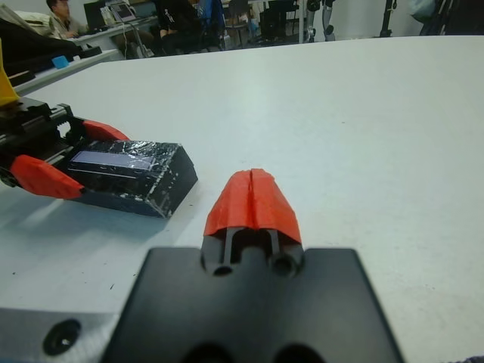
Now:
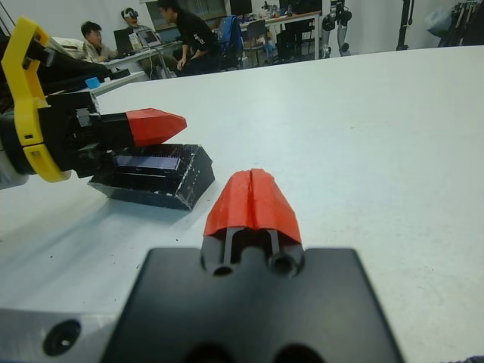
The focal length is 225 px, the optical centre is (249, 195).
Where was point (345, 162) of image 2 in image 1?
[338, 162]
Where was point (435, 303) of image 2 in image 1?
[438, 327]
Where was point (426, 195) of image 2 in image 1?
[424, 201]
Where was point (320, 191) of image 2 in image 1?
[311, 195]
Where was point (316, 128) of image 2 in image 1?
[305, 121]
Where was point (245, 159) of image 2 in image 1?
[229, 156]
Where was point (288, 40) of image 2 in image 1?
[272, 19]
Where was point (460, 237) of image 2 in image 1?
[460, 250]
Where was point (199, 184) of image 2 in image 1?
[177, 188]
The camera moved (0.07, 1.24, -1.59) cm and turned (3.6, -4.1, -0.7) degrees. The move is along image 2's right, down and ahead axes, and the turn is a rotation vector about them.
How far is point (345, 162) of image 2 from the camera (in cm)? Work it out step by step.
In image 1: (338, 162)
Lens distortion: small
With the camera's turn undone = (338, 162) rotated by (-3.6, 4.1, 0.7) degrees = (357, 177)
Shift in y = 177 - 162 = 15 px
Pixels from centre = 177 - 195 = -18 px
Depth = (focal length · move down - pixels from centre · move ahead) / shift = (225 · 1.24 - (-18) · (-1.59)) / 15 = (279 - 28.62) / 15 = 250.38 / 15 = 16.7 cm
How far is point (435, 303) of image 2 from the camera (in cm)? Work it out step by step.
In image 1: (438, 327)
Lens distortion: small
With the camera's turn undone = (438, 327) rotated by (-3.6, 4.1, 0.7) degrees = (474, 360)
Shift in y = 360 - 303 = 57 px
Pixels from centre = 360 - 195 = 165 px
Depth = (focal length · move down - pixels from centre · move ahead) / shift = (225 · 1.24 - 165 · (-1.59)) / 57 = (279 - (-262.35)) / 57 = 541.35 / 57 = 9.5 cm
